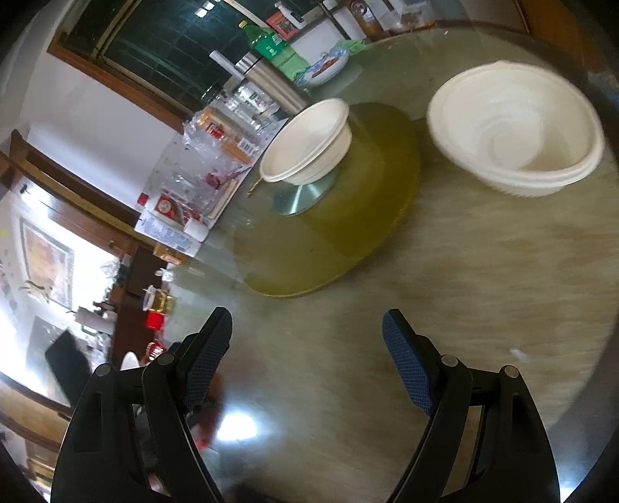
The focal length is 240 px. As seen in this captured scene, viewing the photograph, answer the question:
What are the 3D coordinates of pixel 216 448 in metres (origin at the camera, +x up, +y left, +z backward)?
(-0.293, 0.135, -0.248)

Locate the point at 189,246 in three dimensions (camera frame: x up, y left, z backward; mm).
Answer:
(15, 263, -494)

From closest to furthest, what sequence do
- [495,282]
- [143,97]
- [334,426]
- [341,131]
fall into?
[495,282]
[334,426]
[341,131]
[143,97]

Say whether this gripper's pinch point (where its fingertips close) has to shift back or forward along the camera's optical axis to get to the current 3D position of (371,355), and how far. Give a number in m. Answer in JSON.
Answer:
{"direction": "forward", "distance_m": 0.056}

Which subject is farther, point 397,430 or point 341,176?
point 341,176

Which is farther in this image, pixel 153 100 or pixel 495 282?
pixel 153 100

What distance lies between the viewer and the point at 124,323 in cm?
102.1

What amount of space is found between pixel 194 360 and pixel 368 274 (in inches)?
7.17

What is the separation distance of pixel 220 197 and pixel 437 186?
444 mm

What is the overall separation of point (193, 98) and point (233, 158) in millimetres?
1380

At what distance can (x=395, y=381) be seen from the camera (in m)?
0.162

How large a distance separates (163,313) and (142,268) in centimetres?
103.5

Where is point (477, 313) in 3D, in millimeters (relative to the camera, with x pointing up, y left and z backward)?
(-46, -128, -140)

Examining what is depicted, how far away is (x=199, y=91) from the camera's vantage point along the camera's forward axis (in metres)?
1.300

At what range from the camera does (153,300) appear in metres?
0.537

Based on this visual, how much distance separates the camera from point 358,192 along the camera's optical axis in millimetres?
250

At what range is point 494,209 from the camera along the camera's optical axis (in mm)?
157

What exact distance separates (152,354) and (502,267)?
1.702 feet

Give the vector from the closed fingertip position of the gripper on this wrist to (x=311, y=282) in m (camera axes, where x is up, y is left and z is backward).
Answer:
(0.006, -0.004, -0.113)

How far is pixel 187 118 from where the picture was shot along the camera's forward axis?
1.346 m

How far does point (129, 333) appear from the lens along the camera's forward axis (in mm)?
1014

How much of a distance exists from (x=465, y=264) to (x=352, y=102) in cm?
36.4

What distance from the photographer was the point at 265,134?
0.544m

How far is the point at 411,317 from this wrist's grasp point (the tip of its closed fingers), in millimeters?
99

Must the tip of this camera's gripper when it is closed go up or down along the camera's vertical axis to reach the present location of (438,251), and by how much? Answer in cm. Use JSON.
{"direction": "up", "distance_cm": 3.8}

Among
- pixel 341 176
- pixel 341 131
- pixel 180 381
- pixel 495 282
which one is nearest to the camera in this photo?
pixel 180 381

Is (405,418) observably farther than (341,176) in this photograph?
No
